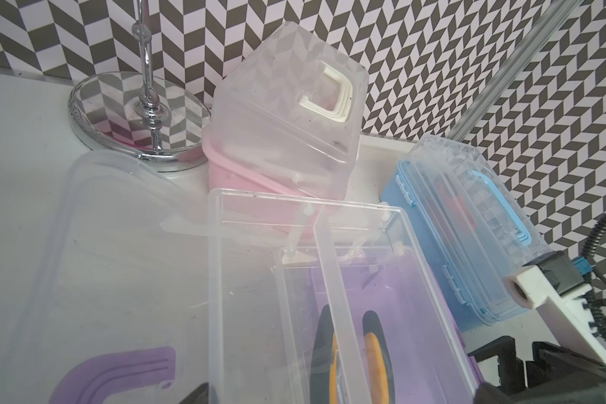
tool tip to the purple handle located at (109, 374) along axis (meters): 0.07
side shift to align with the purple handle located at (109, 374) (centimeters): left: 17
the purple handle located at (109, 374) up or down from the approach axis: down
